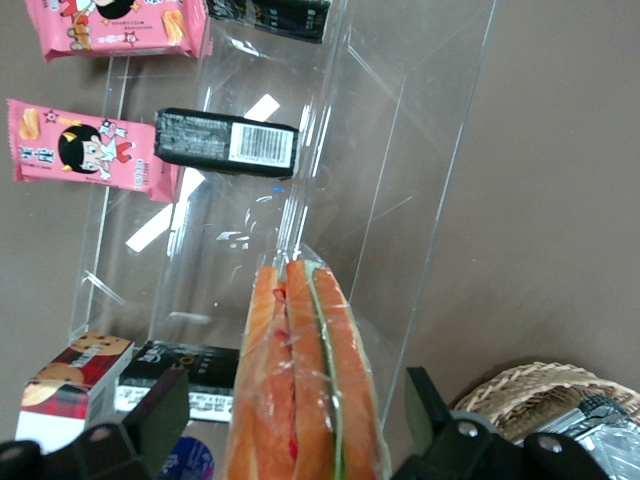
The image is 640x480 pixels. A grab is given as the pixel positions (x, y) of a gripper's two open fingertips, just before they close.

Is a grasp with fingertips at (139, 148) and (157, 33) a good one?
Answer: No

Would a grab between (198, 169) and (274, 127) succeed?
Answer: No

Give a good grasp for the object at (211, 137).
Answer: [[231, 191], [241, 104]]

